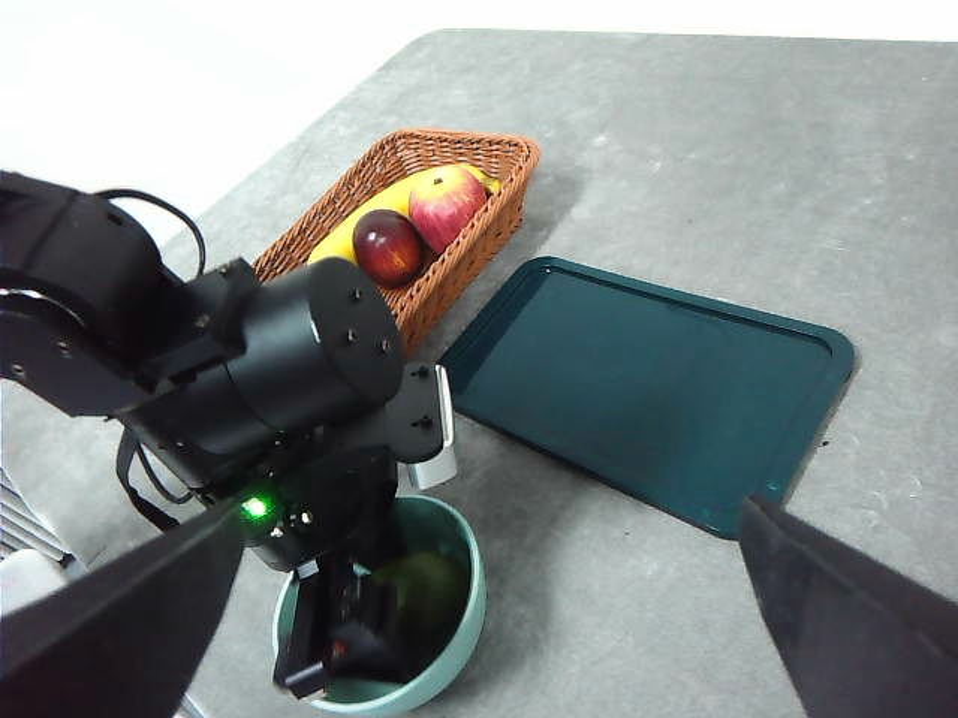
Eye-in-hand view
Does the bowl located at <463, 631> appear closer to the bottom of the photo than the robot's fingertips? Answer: Yes.
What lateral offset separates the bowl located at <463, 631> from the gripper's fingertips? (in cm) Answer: 1.4 cm to the left, approximately.
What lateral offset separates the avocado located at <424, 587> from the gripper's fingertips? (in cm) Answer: 3.5 cm to the left, approximately.
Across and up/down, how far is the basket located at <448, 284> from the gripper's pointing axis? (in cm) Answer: The gripper should go 3.5 cm to the left and 7.1 cm down.
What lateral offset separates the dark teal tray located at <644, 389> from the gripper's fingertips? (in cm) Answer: 10.4 cm to the right, approximately.
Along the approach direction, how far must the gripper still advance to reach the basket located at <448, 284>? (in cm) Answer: 42.7 cm from the fingertips.
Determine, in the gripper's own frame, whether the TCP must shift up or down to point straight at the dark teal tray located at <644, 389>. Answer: It's down in the gripper's frame.
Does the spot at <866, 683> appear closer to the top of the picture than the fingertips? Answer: No.
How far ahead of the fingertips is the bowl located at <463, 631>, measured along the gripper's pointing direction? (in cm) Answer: Close to 14.9 cm.
